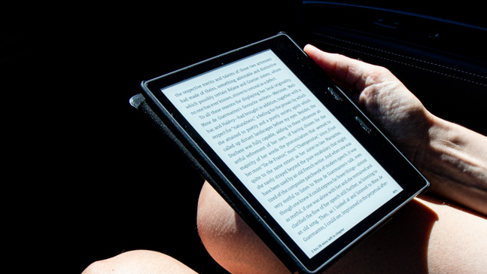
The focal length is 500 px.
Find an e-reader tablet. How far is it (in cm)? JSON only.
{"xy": [286, 150], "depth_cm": 32.6}
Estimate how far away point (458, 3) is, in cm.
43.2
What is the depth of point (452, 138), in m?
0.401
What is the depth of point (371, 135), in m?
0.364
